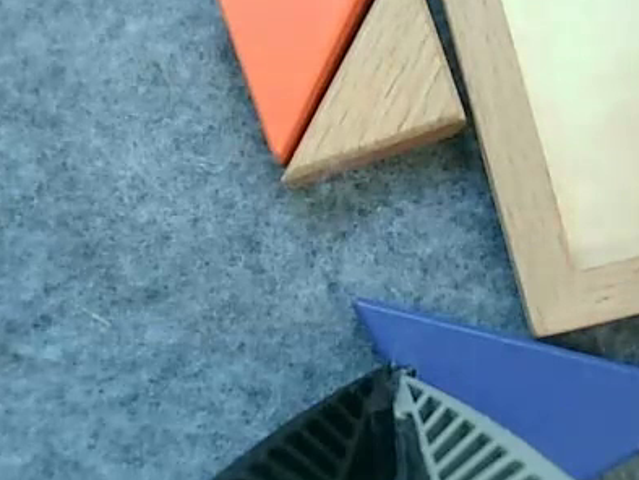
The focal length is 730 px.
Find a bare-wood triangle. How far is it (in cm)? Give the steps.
Pixel: (383, 93)
Opposite edges: (341, 62), (464, 127)
Size in pixels = sqrt((464 - 341)^2 + (127 - 62)^2) = 139 px
Real size: about 2.5 cm
Distance from the camera = focal length * real size / size in pixels = 730 * 2.5 / 139 = 13.1 cm
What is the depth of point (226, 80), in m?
0.14
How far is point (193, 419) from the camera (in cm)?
13.3
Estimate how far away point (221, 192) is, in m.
0.14
